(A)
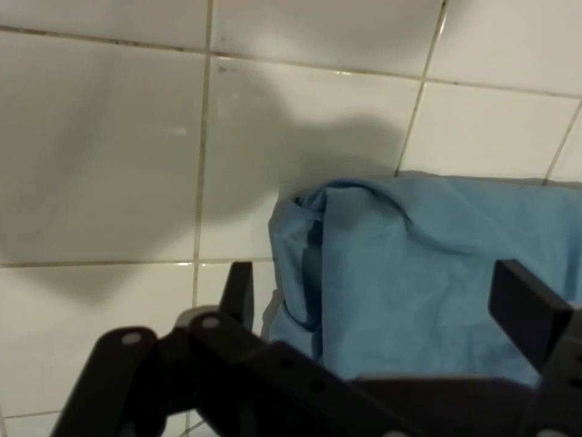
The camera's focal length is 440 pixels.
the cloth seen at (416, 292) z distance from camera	0.261 m
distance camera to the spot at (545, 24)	0.236 m
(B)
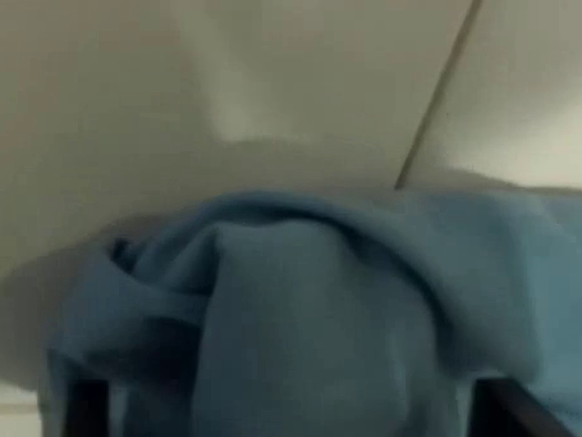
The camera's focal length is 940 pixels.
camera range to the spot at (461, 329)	0.184 m
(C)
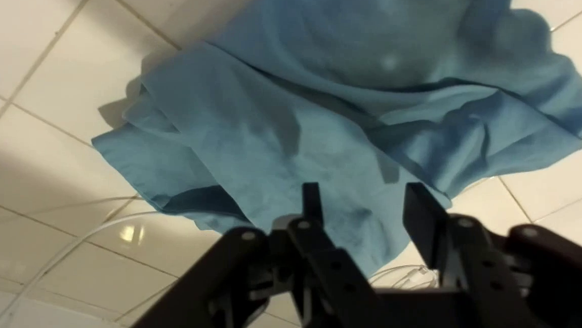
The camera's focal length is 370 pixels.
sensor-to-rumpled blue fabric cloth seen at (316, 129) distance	0.244 m
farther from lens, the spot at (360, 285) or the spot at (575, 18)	the spot at (575, 18)
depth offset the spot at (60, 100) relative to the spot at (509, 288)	0.175 m
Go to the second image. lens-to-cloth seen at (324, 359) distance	0.165 m
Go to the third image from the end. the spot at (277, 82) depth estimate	0.216 m
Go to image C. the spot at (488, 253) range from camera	0.100 m
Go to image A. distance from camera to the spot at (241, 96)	0.214 m
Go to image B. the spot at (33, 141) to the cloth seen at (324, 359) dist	0.063 m
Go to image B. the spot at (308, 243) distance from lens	0.166 m
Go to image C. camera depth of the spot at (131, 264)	0.394 m
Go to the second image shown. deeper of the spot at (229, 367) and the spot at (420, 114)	the spot at (420, 114)
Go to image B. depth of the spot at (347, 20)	0.174 m
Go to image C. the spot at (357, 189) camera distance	0.277 m
